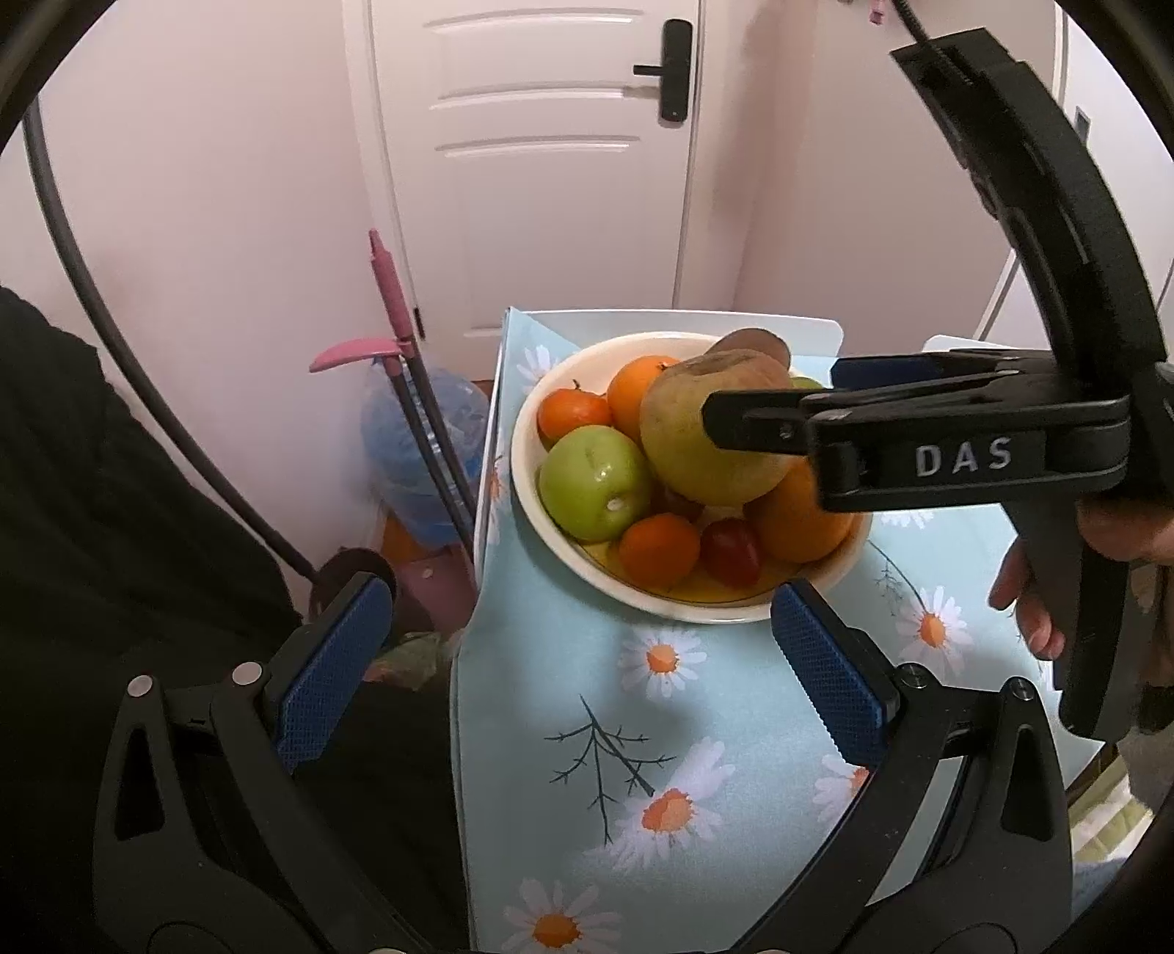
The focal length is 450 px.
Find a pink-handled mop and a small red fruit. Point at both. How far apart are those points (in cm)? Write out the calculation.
Pink-handled mop: pixel (389, 293), depth ≈ 36.1 cm
Small red fruit: pixel (730, 550), depth ≈ 19.3 cm
Gap in the image plane ≈ 30.6 cm
Depth gap = 36.1 - 19.3 = 16.8 cm
Straight-line distance = sqrt(gap in the image plane^2 + depth gap^2) = sqrt(30.6^2 + 16.8^2) = 34.9 cm
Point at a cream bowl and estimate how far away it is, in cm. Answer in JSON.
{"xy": [528, 470], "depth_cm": 21.0}
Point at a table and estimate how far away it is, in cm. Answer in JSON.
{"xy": [660, 734], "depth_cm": 16.3}
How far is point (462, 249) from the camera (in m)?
1.046
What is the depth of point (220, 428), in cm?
46.7
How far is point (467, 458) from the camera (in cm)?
76.2
